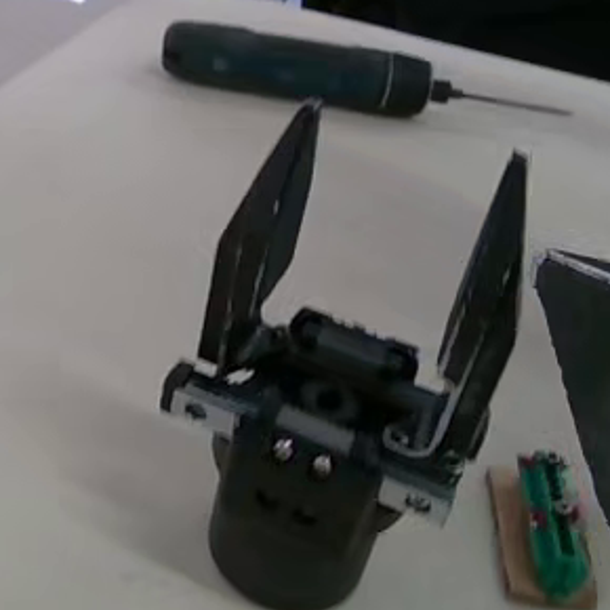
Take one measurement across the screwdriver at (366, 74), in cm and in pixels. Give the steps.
Actual size ≈ 4.0 cm
Endpoints: (361, 109), (371, 49)
Size in the image = sqrt((371 - 361)^2 + (109 - 49)^2) = 61 px
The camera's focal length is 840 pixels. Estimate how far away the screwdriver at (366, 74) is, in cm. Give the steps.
Depth = focal length * actual size / size in the image = 840 * 4.0 / 61 = 55.1 cm
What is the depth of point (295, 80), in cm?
53.3
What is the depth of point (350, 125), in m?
0.52
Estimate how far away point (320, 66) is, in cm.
53.3
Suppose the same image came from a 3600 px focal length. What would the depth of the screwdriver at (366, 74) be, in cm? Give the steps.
Depth = focal length * actual size / size in the image = 3600 * 4.0 / 61 = 236.1 cm
